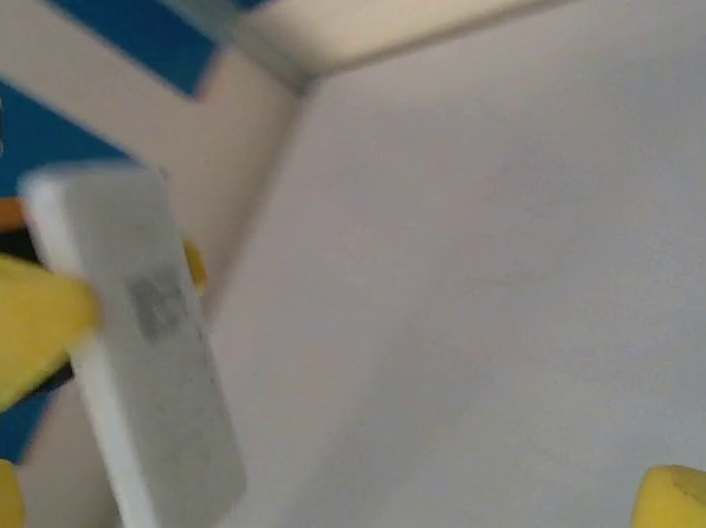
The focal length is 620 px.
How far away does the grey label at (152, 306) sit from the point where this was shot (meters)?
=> 0.200 m.
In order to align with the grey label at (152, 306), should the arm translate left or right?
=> Left.
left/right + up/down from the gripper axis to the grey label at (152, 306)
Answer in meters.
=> Left: 0.056 m, down: 0.028 m.
